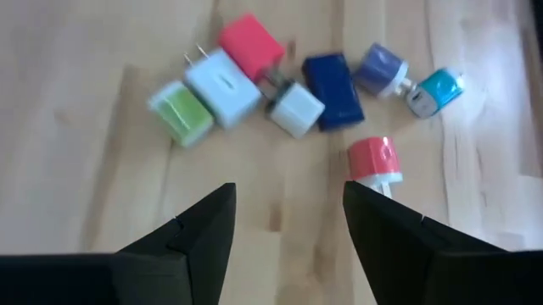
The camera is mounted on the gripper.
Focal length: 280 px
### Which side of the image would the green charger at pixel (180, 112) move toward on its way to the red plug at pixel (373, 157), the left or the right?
Right.

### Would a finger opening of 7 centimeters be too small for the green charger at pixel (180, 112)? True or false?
False.

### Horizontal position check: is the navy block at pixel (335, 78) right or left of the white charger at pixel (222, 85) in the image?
Right.

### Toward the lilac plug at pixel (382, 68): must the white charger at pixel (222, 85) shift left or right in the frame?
Right.

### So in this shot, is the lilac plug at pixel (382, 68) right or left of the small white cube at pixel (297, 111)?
Right.

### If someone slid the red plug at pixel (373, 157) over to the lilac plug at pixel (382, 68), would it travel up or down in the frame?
Up.

